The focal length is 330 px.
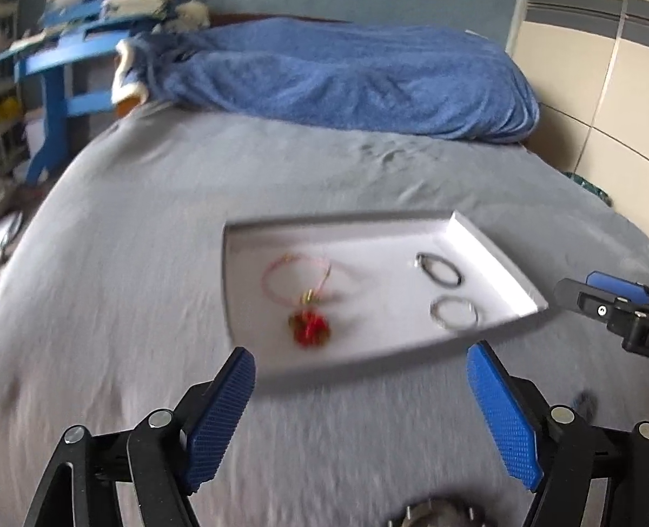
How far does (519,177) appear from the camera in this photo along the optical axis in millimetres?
731

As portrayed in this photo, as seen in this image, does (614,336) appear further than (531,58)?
No

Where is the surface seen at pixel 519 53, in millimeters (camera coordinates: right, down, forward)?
(1163, -1319, 1497)

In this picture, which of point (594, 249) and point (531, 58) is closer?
point (594, 249)

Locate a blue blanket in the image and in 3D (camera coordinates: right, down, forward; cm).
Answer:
(352,74), at (7.0, -56.2, 87.8)

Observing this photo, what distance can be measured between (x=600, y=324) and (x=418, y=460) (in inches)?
12.24

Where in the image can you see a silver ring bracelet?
(453, 313)

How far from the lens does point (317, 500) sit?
0.17m

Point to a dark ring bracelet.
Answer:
[438,270]

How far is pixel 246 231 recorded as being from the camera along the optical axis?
348mm

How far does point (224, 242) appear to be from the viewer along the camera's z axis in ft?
1.03

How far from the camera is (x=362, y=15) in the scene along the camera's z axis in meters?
1.37

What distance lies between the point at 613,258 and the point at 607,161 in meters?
1.05

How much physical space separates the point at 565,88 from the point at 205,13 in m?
1.83

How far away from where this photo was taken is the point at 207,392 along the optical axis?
0.281 feet

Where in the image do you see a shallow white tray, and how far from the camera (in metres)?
(487, 253), 0.361 metres

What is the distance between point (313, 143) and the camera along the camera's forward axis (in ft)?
2.25

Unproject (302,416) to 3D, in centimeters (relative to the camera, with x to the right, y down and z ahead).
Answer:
(-1.8, 10.6, 21.5)

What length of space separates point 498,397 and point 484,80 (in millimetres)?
1115

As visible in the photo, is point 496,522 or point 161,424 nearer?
point 161,424

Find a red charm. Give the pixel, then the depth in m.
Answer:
[309, 326], 0.265 m

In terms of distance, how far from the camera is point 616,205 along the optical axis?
3.371 ft
